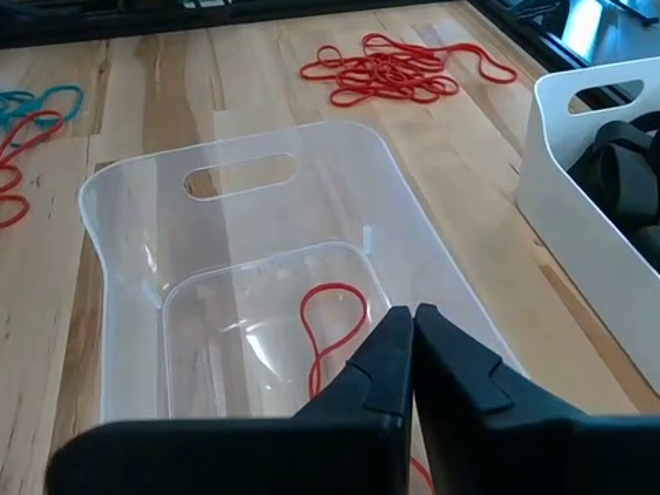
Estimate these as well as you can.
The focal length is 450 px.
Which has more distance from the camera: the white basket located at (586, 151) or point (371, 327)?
It's the white basket located at (586, 151).

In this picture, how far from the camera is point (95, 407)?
I'd say 22.1 cm.

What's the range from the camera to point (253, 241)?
Around 28.6 cm.

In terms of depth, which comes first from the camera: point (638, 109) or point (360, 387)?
Point (360, 387) is the nearer one.

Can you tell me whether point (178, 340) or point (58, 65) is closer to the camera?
I'd say point (178, 340).

